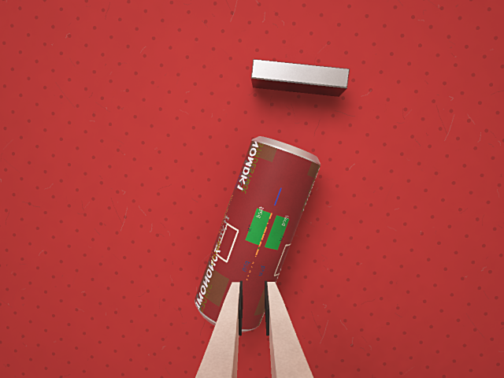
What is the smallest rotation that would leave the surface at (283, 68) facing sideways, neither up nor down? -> roughly 90 degrees
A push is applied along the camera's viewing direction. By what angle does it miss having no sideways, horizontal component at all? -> roughly 5 degrees
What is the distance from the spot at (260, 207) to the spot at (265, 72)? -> roughly 97 mm
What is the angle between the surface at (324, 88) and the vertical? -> roughly 2 degrees
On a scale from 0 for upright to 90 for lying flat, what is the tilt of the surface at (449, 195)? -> roughly 90 degrees
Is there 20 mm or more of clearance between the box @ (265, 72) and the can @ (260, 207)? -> yes
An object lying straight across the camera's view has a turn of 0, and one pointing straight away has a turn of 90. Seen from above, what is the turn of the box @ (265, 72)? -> roughly 7 degrees
